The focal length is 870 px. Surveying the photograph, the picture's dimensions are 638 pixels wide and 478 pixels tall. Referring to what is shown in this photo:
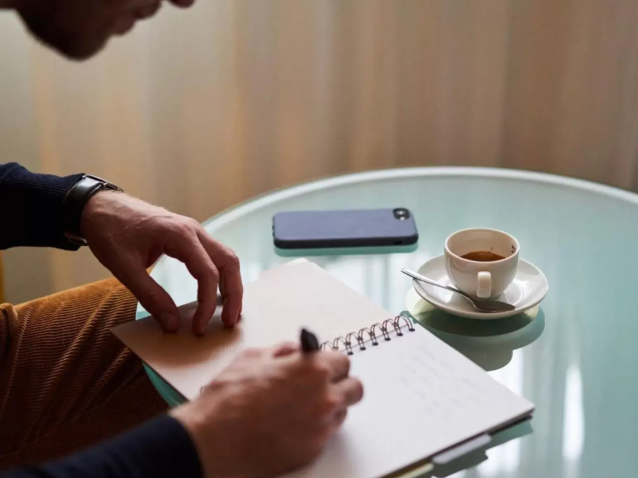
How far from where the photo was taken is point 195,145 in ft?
5.52

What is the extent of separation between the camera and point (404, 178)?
4.34ft

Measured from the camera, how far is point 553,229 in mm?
1161

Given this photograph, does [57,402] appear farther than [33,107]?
No

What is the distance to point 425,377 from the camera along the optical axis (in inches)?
31.3

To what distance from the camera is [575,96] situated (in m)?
1.55

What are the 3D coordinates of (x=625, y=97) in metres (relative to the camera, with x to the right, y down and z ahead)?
(0.54, -0.25, 1.52)

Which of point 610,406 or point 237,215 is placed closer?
point 610,406

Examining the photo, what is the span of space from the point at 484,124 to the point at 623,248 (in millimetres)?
560

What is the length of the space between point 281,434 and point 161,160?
1086 mm

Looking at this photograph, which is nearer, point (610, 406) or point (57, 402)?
point (610, 406)

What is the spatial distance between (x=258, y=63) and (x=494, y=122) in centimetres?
45

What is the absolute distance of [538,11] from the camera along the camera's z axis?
4.96ft

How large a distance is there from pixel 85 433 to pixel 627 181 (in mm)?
1052

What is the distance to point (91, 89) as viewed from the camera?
64.3 inches

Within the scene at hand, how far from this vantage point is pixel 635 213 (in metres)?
1.19

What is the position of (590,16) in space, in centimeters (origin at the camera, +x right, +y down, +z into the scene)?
(46, -38, 148)

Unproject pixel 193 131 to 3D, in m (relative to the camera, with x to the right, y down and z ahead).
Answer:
(-0.24, -0.20, 1.67)

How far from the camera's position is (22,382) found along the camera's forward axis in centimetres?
102

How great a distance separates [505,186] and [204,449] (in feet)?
2.46

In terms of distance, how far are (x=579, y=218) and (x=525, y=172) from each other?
163 millimetres

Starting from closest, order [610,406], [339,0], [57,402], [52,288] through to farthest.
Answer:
[610,406]
[57,402]
[339,0]
[52,288]

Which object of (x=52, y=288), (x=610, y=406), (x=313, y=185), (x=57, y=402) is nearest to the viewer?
(x=610, y=406)
